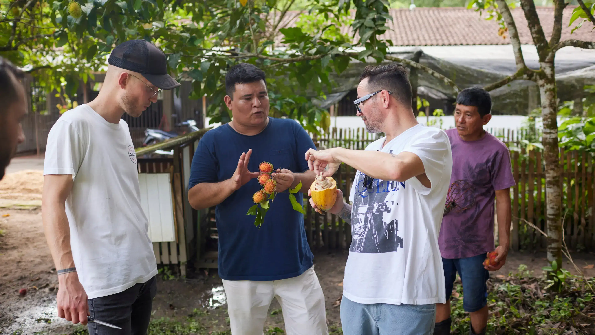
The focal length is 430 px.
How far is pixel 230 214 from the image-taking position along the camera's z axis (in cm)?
263

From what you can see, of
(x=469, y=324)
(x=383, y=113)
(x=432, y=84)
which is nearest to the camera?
(x=383, y=113)

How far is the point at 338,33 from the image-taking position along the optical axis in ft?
24.2

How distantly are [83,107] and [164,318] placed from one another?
2.64 metres

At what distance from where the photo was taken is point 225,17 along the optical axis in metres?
5.29

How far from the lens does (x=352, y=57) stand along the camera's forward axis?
3861 mm

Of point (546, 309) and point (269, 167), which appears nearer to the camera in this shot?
point (269, 167)

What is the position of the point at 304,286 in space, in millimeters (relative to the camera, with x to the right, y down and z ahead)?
(41, 716, 2598)

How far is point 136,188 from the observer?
2344mm

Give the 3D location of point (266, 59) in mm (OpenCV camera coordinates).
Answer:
(-294, -1009, 4035)

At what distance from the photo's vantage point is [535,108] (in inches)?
364

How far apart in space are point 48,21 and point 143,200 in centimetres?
415

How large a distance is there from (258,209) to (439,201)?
3.04 feet

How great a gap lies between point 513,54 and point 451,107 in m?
6.59

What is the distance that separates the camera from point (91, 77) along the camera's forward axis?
5883 mm

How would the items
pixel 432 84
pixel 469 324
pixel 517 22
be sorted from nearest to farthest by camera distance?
pixel 469 324 → pixel 432 84 → pixel 517 22

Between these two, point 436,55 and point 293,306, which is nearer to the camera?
point 293,306

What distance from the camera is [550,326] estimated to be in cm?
330

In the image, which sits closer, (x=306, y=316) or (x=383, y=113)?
(x=383, y=113)

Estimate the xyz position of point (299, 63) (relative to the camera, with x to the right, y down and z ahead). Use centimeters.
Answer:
(2, -97, 402)

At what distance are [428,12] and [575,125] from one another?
13.9 metres

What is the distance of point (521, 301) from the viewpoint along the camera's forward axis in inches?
151

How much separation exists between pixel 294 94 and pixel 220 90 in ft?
3.11
